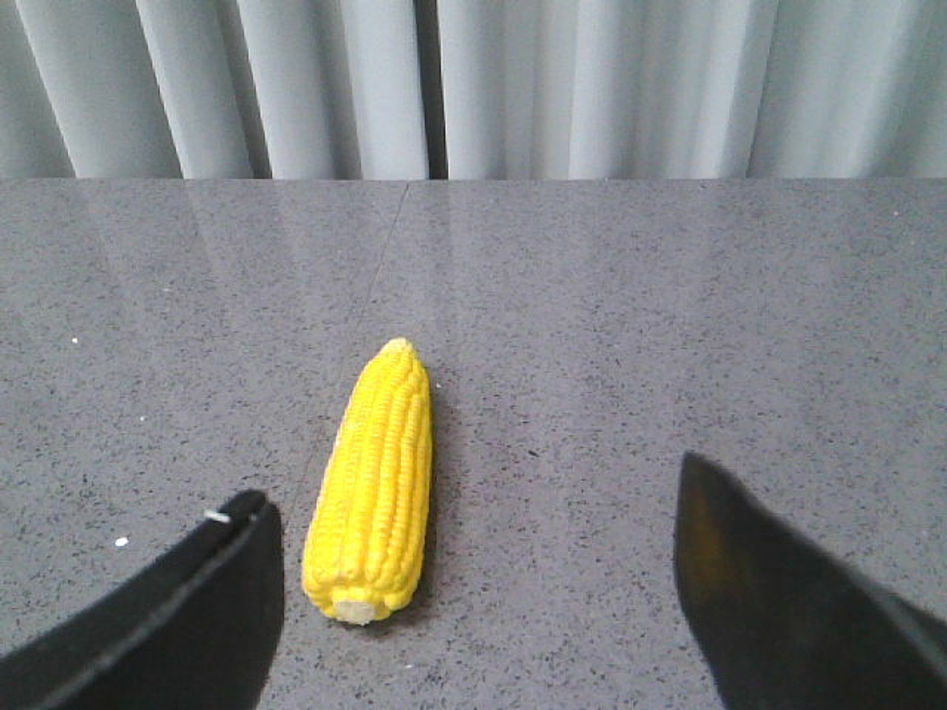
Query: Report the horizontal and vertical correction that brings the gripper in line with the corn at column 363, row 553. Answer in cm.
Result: 4.7 centimetres to the left and 11.7 centimetres down, then it's aligned.
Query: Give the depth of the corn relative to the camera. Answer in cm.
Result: The depth is 29.9 centimetres.
